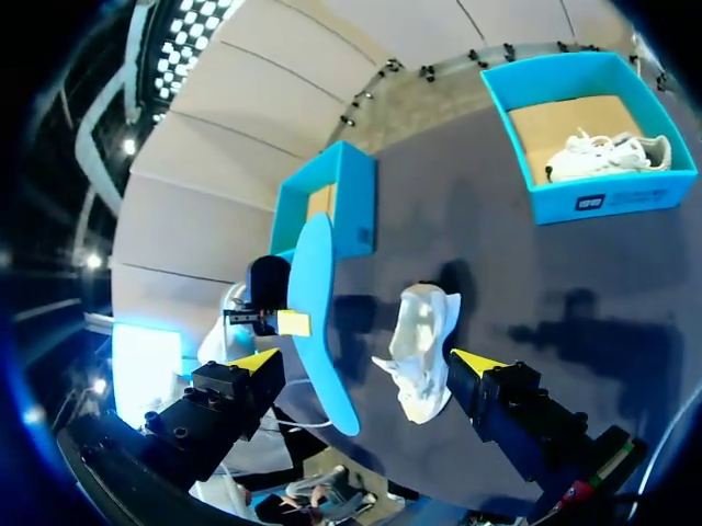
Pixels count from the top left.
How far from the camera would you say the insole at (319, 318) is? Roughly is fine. Approx. 8 in
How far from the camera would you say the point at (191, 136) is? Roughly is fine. Approx. 52 in
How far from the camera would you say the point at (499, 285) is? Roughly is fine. Approx. 15 in
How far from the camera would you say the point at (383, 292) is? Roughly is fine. Approx. 23 in
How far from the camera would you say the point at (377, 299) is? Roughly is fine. Approx. 23 in
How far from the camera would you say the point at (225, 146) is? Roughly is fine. Approx. 62 in
